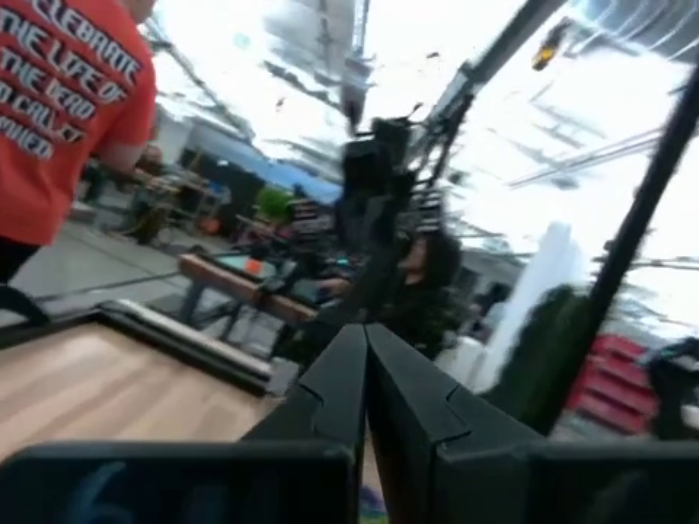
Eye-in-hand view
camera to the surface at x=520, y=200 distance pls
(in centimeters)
Approximately 503.6 centimeters
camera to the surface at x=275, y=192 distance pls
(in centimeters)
Approximately 264.8 centimeters
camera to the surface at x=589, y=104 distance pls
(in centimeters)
Approximately 388.1 centimeters
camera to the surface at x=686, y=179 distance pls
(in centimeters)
Approximately 406.2 centimeters
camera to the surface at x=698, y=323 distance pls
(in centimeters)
Approximately 457.8 centimeters
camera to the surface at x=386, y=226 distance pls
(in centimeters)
Approximately 53.0 centimeters
